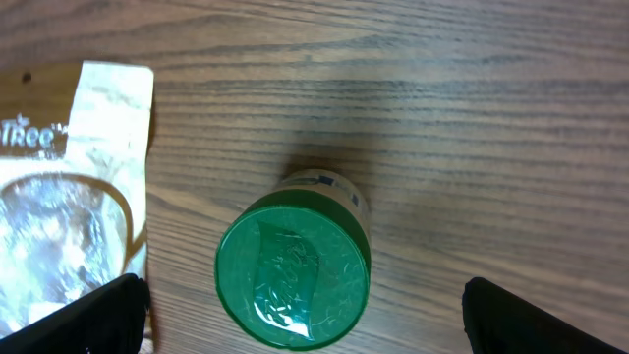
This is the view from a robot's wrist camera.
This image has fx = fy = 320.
EE vertical move in image to aim at the packet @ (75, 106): up
tool tip to the green cap: 0.030 metres
the packet L/R of the jaws: left
depth at the packet: 0.197 metres
